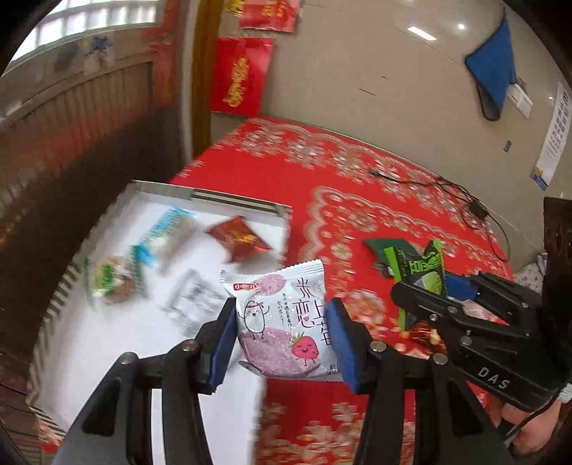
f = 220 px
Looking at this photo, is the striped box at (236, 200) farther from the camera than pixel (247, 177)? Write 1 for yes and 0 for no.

0

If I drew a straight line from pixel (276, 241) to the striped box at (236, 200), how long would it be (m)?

Just about 0.071 m.

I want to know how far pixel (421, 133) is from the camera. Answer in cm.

Somewhere near 50.7 cm.

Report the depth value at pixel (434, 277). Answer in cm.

It's 13.0 cm away.

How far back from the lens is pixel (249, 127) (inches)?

Maybe 19.2 in.

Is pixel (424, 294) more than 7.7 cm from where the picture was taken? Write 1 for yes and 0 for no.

1

